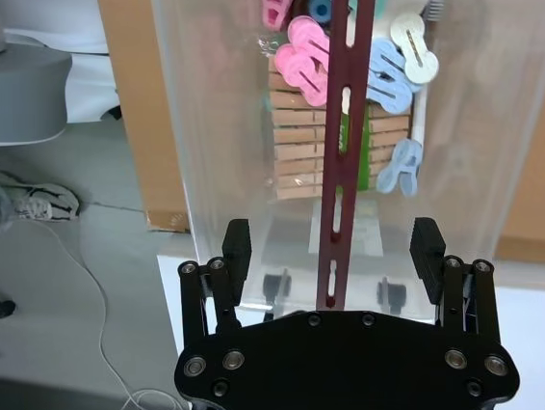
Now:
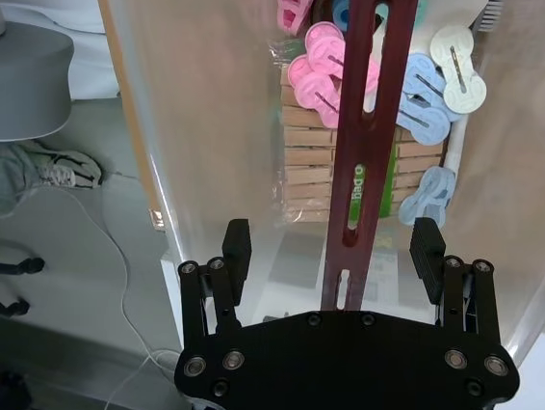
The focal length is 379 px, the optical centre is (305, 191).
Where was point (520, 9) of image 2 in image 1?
[458, 1]
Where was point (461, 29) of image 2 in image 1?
[414, 16]
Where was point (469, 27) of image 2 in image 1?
[420, 14]
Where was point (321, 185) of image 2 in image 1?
[307, 161]
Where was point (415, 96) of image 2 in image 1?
[382, 75]
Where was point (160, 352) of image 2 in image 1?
[141, 393]
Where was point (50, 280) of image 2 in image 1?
[21, 325]
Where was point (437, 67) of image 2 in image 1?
[397, 47]
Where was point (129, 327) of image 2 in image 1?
[108, 368]
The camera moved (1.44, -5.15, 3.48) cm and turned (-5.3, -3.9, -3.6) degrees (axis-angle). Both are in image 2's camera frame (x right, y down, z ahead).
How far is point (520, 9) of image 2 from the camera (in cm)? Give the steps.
In image 1: (458, 1)
Lens distortion: small
Corrected for the turn = (458, 1) rotated by (5.3, 3.9, 3.6) degrees = (512, -40)
Disparity in y = -40 - 9 = -49 px
Pixels from centre = -40 - 191 = -231 px
Depth = (focal length * move down - pixels from centre * move ahead) / disparity = (379 * (-5.15) - (-231) * 3.48) / (-49) = (-1951.85 - (-803.88)) / (-49) = -1147.97 / (-49) = 23.4 cm
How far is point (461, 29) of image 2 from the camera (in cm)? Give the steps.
In image 1: (414, 16)
Lens distortion: small
Corrected for the turn = (414, 16) rotated by (5.3, 3.9, 3.6) degrees = (462, -25)
Disparity in y = -25 - 29 = -54 px
Pixels from centre = -25 - 191 = -216 px
Depth = (focal length * move down - pixels from centre * move ahead) / disparity = (379 * (-5.15) - (-216) * 3.48) / (-54) = (-1951.85 - (-751.68)) / (-54) = -1200.17 / (-54) = 22.2 cm
